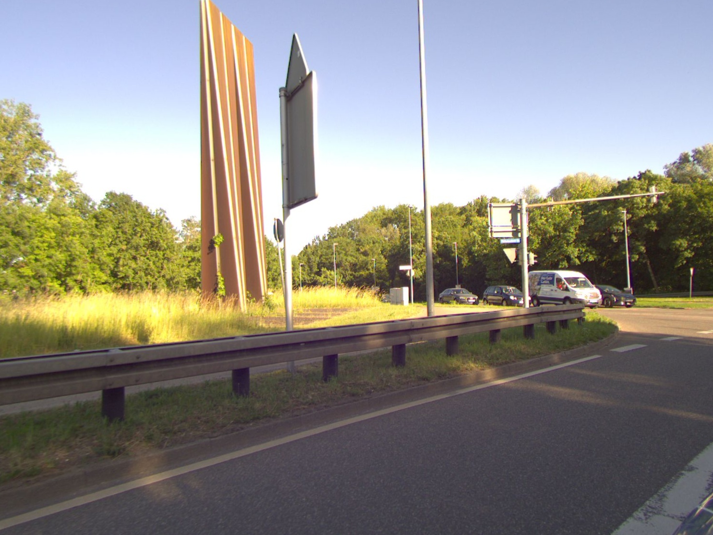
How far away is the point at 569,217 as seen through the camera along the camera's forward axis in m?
53.3

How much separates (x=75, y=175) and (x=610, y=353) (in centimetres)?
7161

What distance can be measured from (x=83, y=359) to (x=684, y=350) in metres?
11.5

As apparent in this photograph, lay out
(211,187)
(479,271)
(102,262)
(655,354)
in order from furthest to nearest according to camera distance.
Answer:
(479,271) > (102,262) > (211,187) > (655,354)

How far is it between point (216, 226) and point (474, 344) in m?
12.9

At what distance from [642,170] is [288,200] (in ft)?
191

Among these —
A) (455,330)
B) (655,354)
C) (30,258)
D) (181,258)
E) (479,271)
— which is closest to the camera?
(455,330)

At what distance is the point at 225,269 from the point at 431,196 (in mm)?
11095

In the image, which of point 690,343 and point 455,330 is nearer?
point 455,330

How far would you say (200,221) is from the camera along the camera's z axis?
18615 millimetres

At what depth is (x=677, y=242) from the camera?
48379 millimetres

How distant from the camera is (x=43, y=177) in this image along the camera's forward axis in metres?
63.9

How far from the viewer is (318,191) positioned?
20.0 ft

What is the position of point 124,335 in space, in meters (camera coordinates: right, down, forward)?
(-5.00, 1.42, 9.98)

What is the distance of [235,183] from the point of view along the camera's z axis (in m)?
18.9

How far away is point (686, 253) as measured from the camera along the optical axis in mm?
48000

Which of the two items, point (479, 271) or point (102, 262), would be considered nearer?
point (102, 262)

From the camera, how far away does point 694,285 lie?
50134 mm

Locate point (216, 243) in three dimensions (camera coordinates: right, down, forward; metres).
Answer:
(-5.50, -0.92, 18.39)

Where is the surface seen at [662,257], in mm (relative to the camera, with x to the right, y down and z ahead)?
(33101, -1037, 53707)

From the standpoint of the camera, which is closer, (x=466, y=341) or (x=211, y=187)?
(x=466, y=341)

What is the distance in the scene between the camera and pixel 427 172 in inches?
380

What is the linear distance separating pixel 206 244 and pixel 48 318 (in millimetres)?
9612
